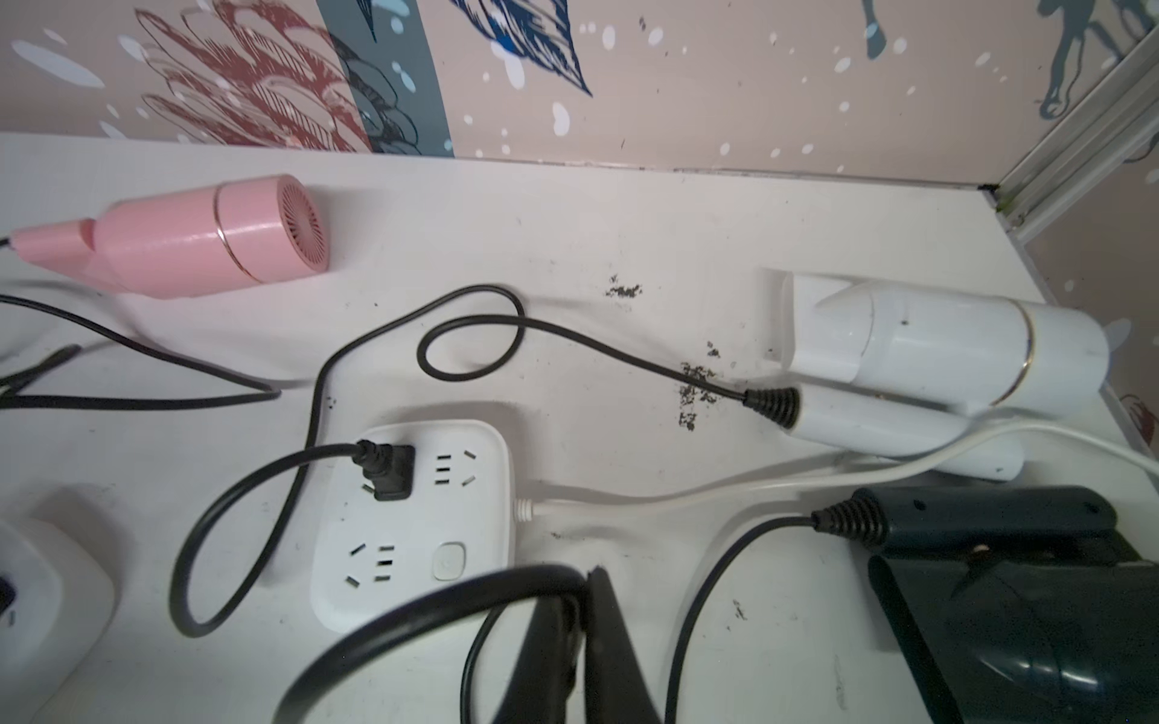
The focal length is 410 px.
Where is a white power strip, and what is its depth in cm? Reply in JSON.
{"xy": [396, 549], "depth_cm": 20.5}
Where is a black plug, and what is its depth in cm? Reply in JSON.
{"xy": [384, 461], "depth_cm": 19.7}
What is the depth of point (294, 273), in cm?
30.1
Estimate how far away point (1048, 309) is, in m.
0.23
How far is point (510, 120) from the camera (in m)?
0.40
